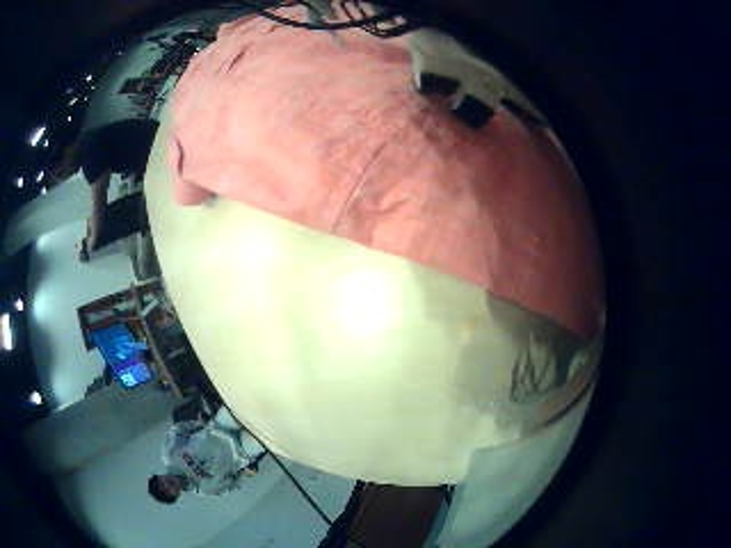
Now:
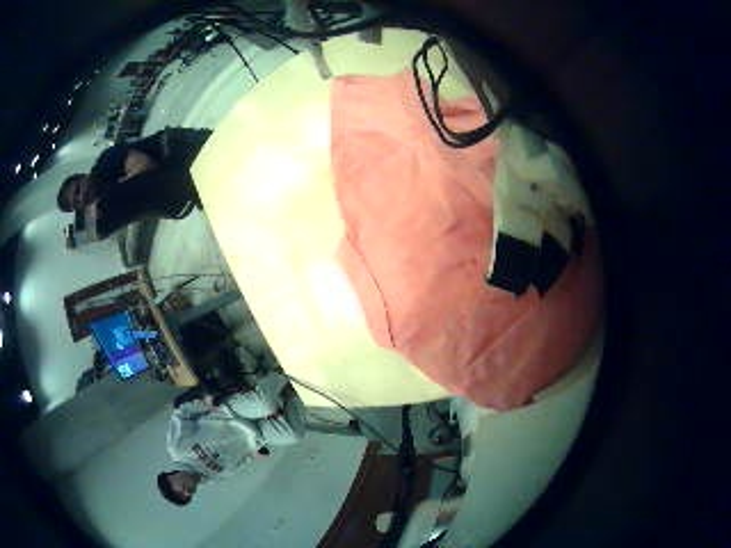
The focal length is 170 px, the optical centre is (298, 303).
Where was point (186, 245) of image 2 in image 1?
hidden
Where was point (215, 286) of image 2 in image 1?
hidden
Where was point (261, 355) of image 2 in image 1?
hidden
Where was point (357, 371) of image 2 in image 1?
[285, 426]
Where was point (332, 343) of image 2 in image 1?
[245, 381]
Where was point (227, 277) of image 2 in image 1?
hidden
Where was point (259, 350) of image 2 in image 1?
hidden
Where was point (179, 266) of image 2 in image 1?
hidden
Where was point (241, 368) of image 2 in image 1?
hidden
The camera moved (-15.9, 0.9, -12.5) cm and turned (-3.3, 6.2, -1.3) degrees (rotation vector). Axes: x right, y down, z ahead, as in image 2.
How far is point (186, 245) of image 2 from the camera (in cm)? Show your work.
Same point in image 1: hidden, so can't triangulate
Estimated depth: about 194.3 cm
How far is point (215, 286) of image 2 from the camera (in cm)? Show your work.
Same point in image 1: hidden, so can't triangulate
Estimated depth: about 181.4 cm
